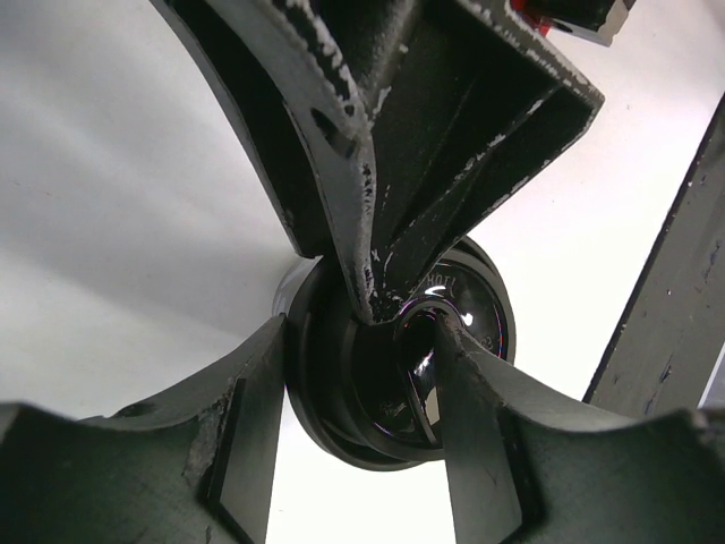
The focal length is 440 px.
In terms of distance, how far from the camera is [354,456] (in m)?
0.148

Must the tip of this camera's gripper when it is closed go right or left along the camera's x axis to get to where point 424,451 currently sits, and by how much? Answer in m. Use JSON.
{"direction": "right", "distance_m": 0.021}

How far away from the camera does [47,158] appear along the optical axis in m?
0.192

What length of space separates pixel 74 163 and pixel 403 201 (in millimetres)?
170

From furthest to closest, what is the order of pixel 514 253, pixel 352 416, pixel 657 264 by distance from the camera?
1. pixel 657 264
2. pixel 514 253
3. pixel 352 416

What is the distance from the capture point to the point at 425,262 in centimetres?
11.9

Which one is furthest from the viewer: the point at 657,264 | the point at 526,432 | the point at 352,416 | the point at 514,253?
the point at 657,264

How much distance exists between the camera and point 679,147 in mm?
353

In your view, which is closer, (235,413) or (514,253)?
(235,413)

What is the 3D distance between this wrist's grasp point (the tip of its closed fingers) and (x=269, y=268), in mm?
102

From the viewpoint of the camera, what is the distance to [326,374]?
0.135m

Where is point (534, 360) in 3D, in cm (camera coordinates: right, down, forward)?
(11.6, 5.9, 30.6)

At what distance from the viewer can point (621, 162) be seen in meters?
0.329

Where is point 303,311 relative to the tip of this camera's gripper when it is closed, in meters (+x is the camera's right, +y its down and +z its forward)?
(-0.018, -0.007, -0.012)

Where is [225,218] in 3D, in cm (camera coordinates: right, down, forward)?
(-7.1, -2.9, 22.5)

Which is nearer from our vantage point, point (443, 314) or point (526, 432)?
point (526, 432)

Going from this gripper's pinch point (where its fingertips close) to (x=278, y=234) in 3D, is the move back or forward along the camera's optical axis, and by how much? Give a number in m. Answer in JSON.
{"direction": "forward", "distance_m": 0.086}

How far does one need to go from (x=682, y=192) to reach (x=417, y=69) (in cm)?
37.2

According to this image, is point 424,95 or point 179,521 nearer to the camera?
point 179,521

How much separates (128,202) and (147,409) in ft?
0.532

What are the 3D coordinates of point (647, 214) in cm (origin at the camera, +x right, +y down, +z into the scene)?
(21.9, -4.8, 34.2)

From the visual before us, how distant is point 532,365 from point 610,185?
0.478ft

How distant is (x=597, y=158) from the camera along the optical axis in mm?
319

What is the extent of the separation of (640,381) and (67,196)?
0.398 meters

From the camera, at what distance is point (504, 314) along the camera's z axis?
0.504 feet

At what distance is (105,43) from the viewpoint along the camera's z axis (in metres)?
0.197

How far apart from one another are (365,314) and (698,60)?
40.2 centimetres
